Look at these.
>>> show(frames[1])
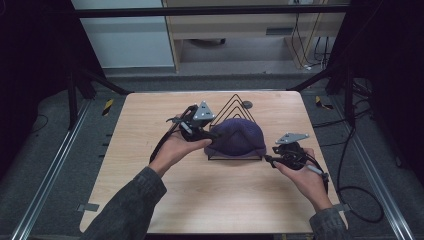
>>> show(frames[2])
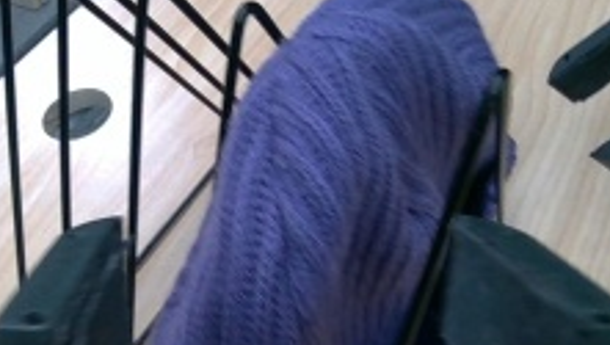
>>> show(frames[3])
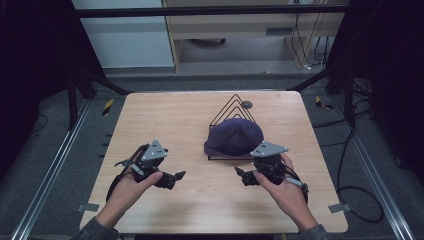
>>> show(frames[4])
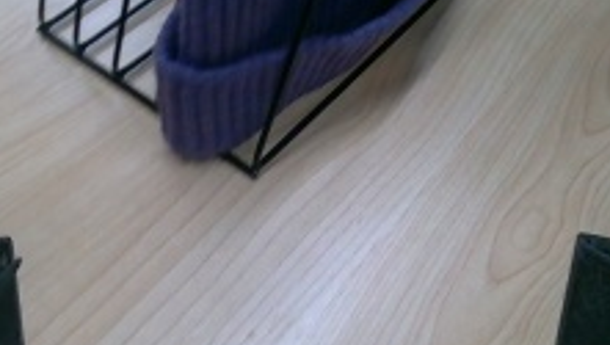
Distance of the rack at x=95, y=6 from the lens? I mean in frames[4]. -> Approximately 34.3 centimetres.
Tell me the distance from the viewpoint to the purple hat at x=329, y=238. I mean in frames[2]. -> I'd say 12.4 centimetres.
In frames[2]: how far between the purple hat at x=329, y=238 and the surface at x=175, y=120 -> It comes to 27.9 centimetres.
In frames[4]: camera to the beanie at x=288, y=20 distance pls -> Close to 25.4 centimetres.
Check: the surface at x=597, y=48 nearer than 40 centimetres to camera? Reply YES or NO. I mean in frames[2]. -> YES
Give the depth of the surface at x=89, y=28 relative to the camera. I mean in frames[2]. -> 45.6 centimetres from the camera.
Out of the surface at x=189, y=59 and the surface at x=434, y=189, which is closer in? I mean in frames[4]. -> The surface at x=189, y=59, it seems.
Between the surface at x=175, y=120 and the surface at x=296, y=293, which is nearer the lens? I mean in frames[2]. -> The surface at x=296, y=293.
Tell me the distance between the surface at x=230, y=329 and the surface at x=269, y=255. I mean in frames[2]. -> 1.8 centimetres or so.
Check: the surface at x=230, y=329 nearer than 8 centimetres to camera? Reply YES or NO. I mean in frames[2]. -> NO
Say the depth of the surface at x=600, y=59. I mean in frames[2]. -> About 27.0 centimetres from the camera.
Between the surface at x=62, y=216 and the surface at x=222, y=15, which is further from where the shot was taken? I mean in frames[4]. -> That would be the surface at x=62, y=216.
